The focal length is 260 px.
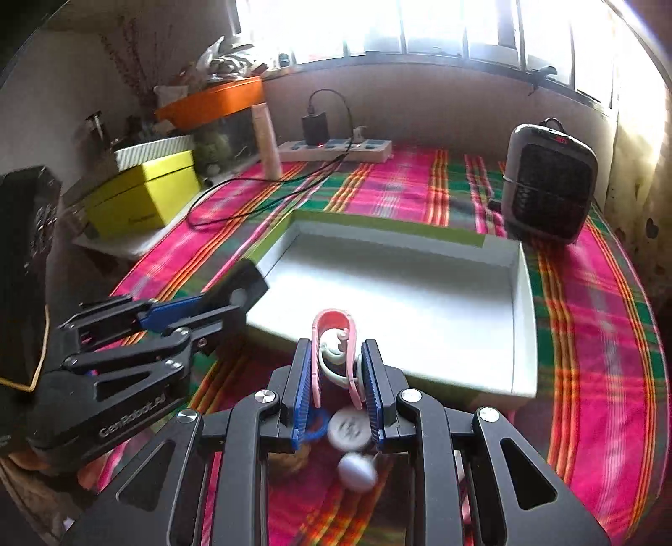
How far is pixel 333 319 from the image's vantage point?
125mm

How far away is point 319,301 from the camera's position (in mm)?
226

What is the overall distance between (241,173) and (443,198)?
43.0cm

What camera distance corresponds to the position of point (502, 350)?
164mm

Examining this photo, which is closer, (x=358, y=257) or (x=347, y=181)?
(x=358, y=257)

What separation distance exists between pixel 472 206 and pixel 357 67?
43.7 centimetres

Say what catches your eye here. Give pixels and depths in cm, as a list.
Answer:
- pink clip (351, 348): 11.3 cm

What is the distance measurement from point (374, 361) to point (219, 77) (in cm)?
60.6

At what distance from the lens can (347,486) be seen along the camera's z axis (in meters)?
0.12

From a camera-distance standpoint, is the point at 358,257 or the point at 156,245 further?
the point at 156,245

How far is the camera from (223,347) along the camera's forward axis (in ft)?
0.68

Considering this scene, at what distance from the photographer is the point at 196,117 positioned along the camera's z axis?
43.9 cm

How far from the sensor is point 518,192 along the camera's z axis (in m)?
0.23

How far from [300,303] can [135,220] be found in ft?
1.40

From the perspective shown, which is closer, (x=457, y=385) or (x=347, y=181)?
(x=457, y=385)

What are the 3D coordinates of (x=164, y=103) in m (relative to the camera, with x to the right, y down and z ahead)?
(-0.425, -0.446, 0.428)

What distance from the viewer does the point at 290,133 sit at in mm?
612

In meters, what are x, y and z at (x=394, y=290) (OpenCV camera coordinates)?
(0.053, 0.007, 0.223)
